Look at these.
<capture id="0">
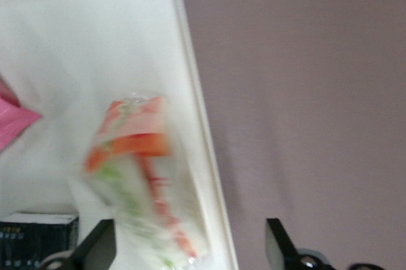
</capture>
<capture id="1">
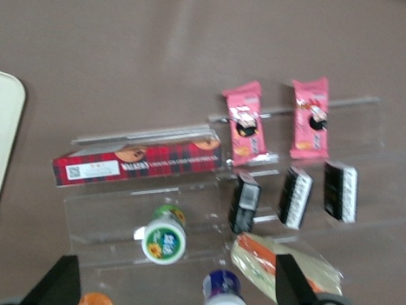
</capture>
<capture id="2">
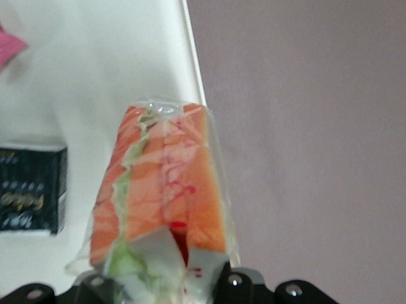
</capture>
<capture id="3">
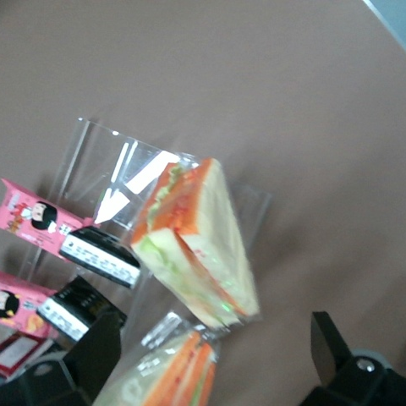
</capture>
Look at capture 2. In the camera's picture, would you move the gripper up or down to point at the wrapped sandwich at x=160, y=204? Up.
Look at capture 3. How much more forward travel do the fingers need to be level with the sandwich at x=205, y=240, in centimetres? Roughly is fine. ~3 cm.
